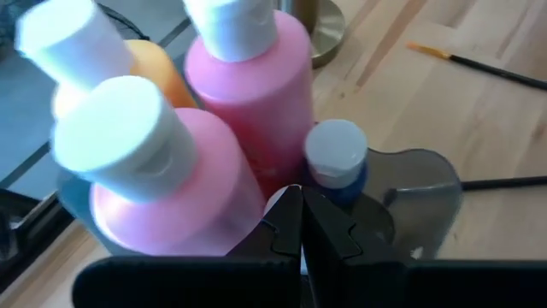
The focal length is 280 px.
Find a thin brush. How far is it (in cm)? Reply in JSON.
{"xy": [525, 80], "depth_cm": 23.3}
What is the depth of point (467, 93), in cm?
23.8
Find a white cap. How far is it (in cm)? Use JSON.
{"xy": [124, 145], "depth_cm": 6.3}
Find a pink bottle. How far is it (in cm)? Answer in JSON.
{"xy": [177, 202], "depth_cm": 8.0}
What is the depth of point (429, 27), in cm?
28.0
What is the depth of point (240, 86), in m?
0.10
